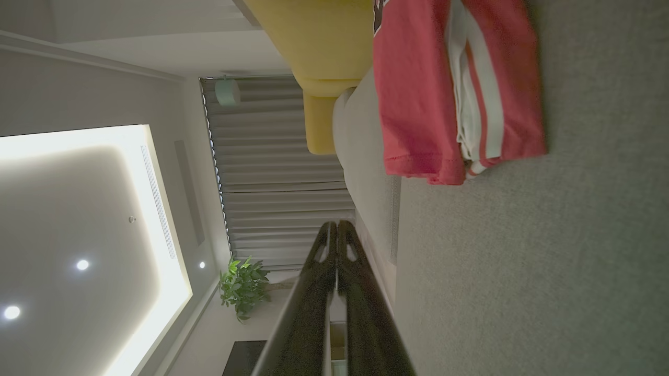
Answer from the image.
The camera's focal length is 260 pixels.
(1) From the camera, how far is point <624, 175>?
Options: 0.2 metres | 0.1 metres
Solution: 0.1 metres
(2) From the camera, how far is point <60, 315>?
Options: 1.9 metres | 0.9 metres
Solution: 1.9 metres
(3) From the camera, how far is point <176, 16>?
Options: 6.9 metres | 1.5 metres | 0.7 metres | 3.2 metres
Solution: 1.5 metres
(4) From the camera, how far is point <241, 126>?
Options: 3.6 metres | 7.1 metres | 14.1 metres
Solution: 3.6 metres
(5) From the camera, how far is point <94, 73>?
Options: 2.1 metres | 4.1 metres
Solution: 2.1 metres
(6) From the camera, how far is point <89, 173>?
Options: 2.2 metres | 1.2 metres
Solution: 2.2 metres
